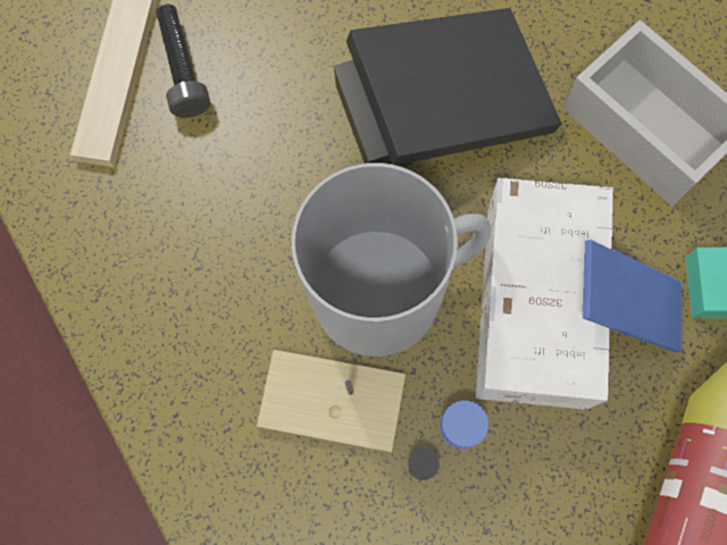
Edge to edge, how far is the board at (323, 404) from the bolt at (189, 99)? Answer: 19 centimeters
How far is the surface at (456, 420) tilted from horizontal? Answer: 0 deg
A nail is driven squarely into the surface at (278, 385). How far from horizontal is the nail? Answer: 90 deg
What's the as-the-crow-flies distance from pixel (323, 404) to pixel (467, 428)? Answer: 10 centimeters
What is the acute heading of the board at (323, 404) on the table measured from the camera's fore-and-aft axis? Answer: 75 deg
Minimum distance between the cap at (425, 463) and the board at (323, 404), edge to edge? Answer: 1 centimeter
